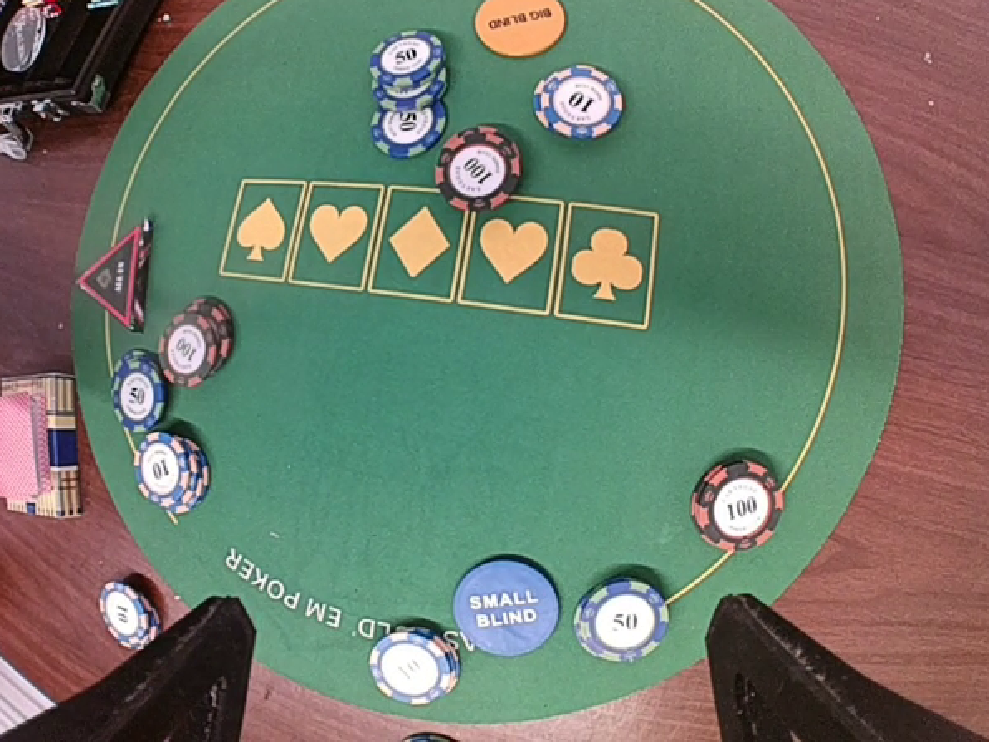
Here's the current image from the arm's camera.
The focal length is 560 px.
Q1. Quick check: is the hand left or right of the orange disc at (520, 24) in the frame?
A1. left

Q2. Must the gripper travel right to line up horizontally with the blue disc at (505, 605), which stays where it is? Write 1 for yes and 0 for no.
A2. 1

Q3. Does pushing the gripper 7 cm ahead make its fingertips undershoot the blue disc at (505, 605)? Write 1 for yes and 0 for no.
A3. 1

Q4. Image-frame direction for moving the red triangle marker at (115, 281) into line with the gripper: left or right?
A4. right

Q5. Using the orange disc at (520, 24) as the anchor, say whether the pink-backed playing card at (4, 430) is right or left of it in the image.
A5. left

